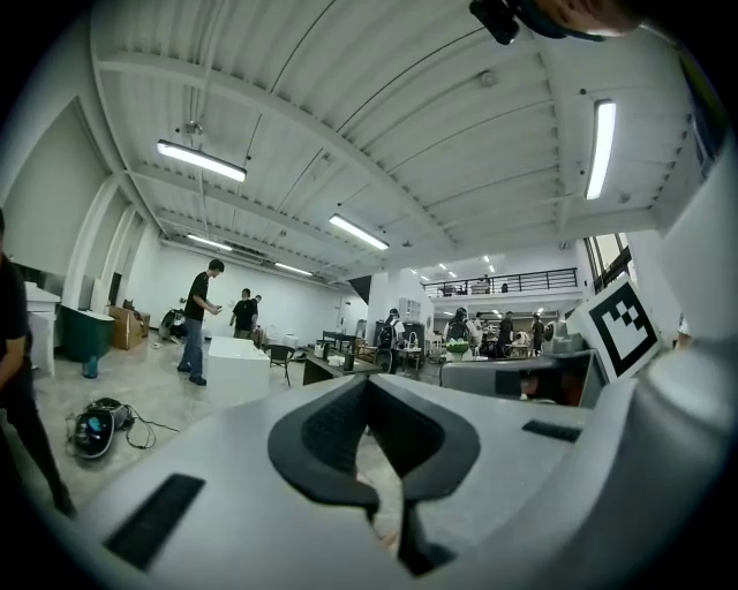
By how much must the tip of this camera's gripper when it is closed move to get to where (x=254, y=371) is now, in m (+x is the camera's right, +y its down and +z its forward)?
(-1.372, 0.926, 1.671)

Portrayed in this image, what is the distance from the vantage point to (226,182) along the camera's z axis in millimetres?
1926

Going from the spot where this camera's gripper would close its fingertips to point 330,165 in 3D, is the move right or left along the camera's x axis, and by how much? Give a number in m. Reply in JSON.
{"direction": "left", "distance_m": 0.434}

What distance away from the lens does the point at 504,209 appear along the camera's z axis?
6.399ft

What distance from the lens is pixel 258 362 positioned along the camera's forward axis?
183.4cm

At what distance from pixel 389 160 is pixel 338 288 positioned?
183.10 inches

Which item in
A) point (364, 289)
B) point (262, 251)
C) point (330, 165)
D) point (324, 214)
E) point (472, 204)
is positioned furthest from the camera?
point (364, 289)

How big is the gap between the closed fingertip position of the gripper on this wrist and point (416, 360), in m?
3.787

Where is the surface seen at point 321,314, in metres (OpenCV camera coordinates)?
(-1.491, 0.747, 5.528)

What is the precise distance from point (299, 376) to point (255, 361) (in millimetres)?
1556

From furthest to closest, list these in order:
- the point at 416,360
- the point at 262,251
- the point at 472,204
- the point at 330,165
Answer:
1. the point at 262,251
2. the point at 416,360
3. the point at 472,204
4. the point at 330,165

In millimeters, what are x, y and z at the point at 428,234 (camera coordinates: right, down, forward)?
(1135, -1050, 3025)

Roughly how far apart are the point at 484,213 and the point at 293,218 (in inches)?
125.74

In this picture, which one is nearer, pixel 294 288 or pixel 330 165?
pixel 330 165

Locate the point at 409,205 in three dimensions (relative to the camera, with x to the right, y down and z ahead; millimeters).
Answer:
(558, -1112, 2086)

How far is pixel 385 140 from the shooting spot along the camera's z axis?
54.68 inches

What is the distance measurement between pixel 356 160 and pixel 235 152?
151.5cm

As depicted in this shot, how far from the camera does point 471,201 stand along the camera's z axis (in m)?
2.009

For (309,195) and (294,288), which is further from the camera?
(294,288)

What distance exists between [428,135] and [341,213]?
1772mm

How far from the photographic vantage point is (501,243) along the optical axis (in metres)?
2.672

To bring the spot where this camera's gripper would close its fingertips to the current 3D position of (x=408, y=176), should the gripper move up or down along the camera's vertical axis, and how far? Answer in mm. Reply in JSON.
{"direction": "up", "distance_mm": 1427}

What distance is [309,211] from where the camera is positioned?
106.46 inches

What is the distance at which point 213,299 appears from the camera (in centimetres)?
385.5

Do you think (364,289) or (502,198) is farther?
(364,289)

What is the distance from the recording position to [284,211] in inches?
107.57

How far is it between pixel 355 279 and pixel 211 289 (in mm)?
4149
